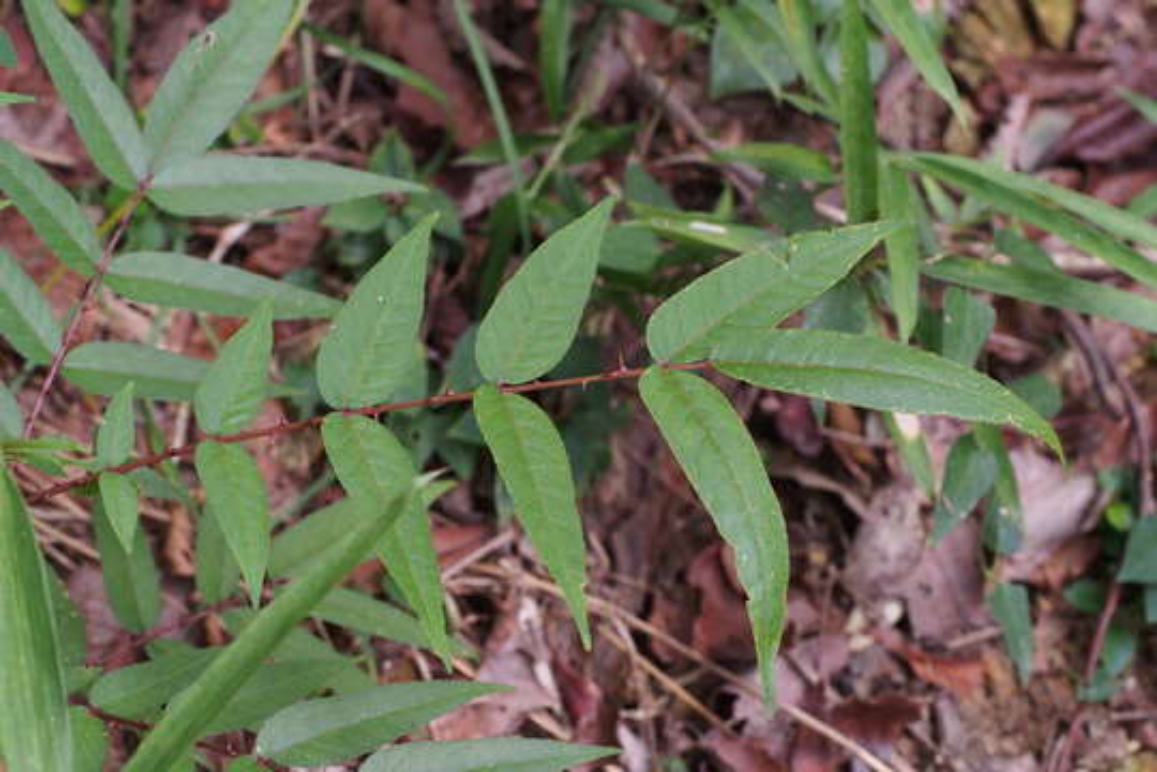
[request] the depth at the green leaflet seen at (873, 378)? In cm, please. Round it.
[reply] about 31 cm
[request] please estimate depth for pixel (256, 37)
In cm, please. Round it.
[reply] about 35 cm
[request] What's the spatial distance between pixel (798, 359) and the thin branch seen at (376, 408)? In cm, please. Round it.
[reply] about 8 cm
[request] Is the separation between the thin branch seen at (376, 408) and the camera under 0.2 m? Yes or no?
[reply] no
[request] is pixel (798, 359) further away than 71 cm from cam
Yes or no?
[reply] no
